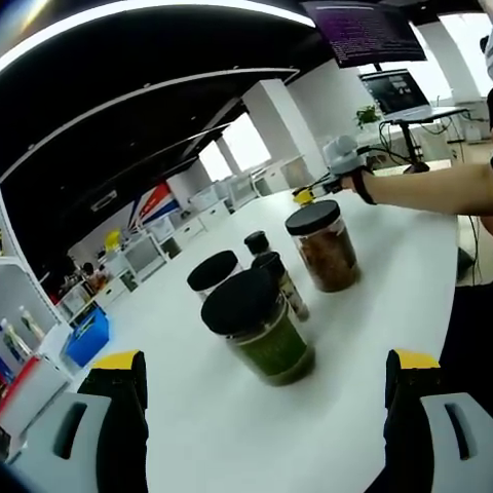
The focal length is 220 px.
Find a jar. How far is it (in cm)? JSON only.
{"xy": [317, 230], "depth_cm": 28.2}
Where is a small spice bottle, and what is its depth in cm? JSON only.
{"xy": [270, 261], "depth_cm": 27.1}
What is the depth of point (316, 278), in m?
0.331
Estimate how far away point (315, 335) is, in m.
0.270
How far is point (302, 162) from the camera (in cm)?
391.4
